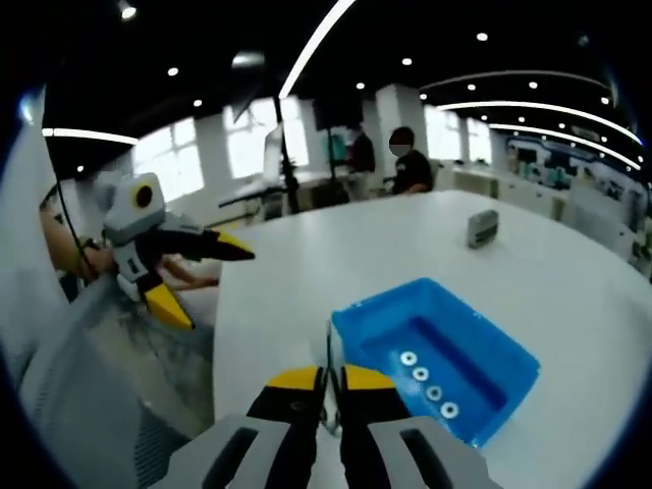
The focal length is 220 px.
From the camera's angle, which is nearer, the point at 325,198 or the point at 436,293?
the point at 436,293

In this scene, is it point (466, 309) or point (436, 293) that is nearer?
point (466, 309)

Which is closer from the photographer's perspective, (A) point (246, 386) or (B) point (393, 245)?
(A) point (246, 386)

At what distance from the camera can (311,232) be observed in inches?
22.60

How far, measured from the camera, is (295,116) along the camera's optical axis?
3.601 meters

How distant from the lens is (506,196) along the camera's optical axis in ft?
5.911

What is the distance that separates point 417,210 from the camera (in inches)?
26.47

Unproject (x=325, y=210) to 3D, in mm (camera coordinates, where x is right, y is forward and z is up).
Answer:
(-14, 780, 181)

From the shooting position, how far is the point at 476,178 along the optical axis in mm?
2395

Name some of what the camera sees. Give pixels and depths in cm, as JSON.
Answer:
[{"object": "blue container", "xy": [454, 346], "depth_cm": 18.6}]

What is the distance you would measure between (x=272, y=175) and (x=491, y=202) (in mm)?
986

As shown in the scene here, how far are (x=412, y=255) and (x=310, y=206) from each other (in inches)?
99.34

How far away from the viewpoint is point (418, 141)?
327.2 centimetres

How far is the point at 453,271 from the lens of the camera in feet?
1.079

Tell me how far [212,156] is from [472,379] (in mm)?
4572

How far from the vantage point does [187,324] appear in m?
0.117

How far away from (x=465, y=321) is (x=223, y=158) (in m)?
4.461

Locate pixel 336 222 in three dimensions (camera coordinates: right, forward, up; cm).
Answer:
(2.2, 62.8, 10.9)
